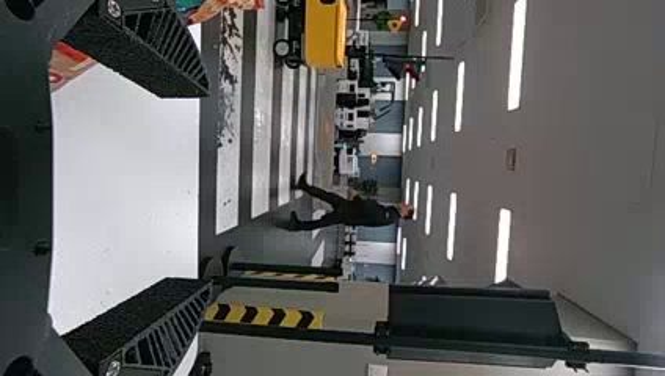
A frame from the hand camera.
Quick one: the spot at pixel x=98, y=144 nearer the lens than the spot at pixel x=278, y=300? Yes.
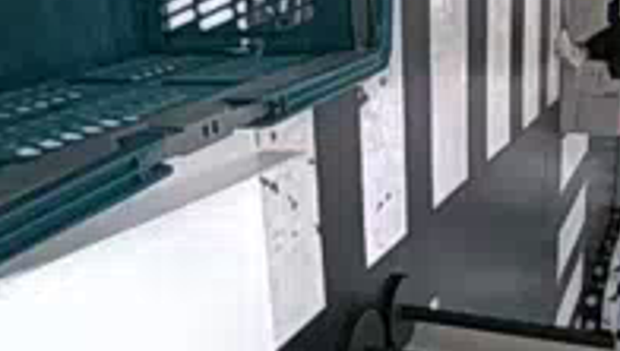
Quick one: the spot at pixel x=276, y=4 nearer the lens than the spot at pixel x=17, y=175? No.
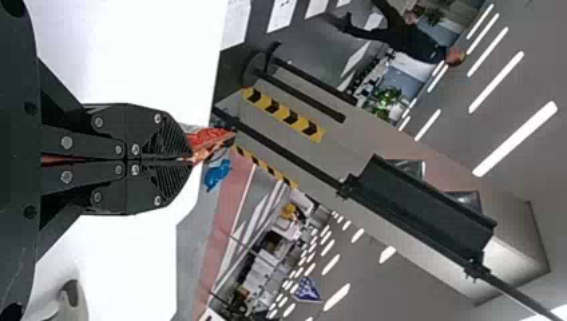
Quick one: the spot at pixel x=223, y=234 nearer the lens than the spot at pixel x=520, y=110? No.
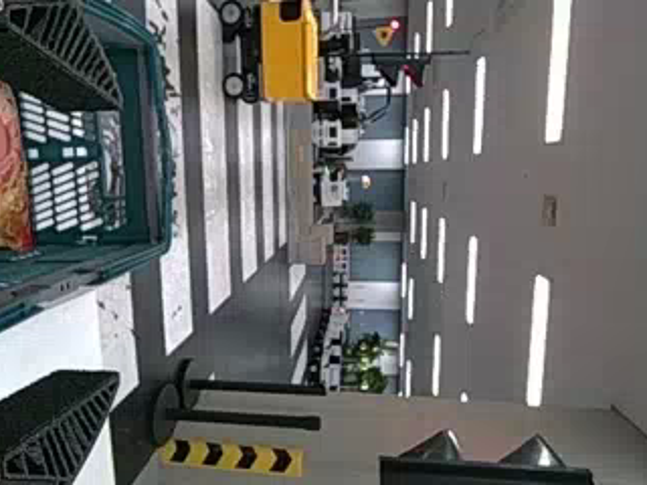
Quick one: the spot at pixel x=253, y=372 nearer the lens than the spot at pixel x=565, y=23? No.
